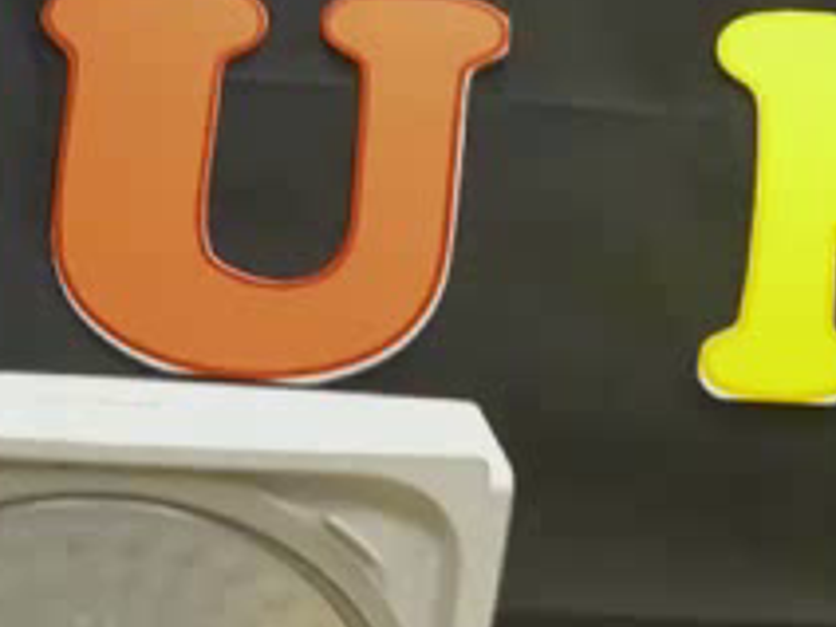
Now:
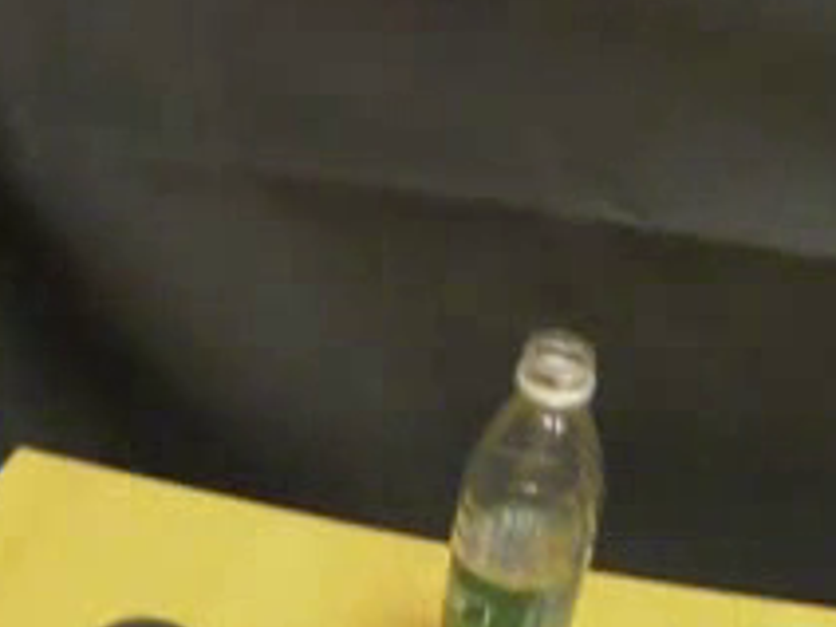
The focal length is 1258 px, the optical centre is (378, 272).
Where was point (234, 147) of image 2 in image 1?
hidden
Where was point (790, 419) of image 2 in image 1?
out of view
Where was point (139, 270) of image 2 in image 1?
out of view
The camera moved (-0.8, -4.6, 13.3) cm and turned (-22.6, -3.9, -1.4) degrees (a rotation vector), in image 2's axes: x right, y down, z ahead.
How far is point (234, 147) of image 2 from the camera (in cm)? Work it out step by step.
Same point in image 1: hidden, so can't triangulate
Depth by eye ≈ 67.6 cm
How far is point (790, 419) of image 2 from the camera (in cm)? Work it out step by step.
Same point in image 1: out of view, so can't triangulate
Depth by eye ≈ 70.6 cm
